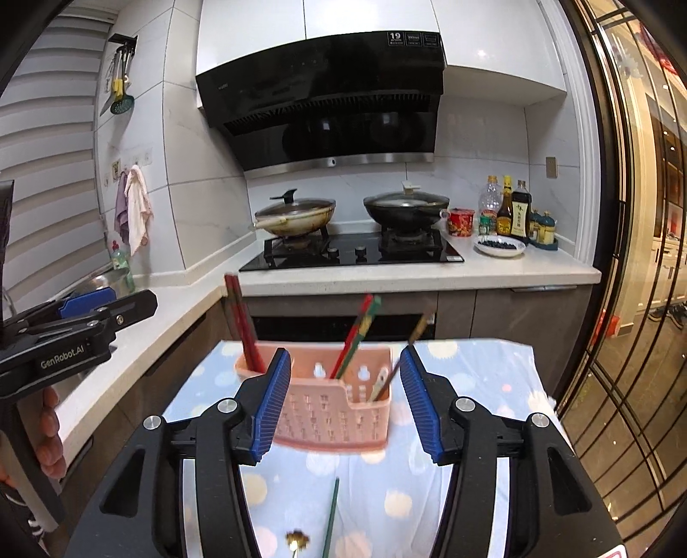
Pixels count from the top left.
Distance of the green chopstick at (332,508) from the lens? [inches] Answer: about 9 in
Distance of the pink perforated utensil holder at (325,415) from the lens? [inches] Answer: about 12 in
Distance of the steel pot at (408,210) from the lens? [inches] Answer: about 32 in
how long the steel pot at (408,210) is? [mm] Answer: about 242 mm
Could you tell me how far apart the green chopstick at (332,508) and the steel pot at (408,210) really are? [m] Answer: about 0.81 m
